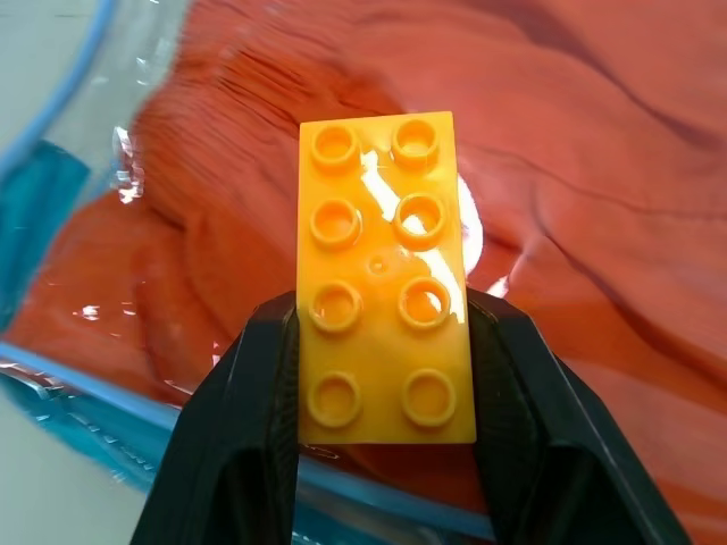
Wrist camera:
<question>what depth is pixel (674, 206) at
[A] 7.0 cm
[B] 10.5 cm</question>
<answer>[B]</answer>
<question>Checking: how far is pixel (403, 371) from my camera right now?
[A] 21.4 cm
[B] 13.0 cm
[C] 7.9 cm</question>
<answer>[C]</answer>
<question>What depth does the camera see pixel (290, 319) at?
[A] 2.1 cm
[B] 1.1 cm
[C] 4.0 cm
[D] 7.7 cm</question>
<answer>[D]</answer>
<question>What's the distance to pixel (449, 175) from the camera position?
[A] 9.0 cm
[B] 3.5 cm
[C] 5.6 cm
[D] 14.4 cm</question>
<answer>[A]</answer>
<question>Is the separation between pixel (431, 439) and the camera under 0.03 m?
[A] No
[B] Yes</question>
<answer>[A]</answer>
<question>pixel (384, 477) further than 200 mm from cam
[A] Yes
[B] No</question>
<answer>[B]</answer>
